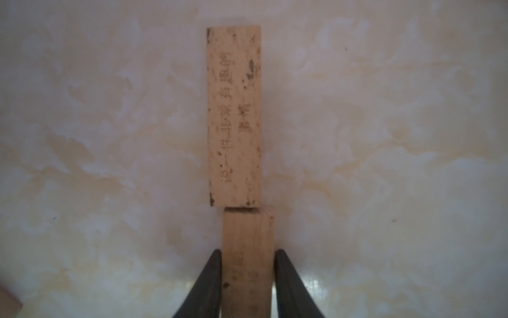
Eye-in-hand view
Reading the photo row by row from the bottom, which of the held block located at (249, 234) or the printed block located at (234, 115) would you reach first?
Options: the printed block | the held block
the held block

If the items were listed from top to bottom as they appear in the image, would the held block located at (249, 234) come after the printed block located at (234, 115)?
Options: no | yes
yes

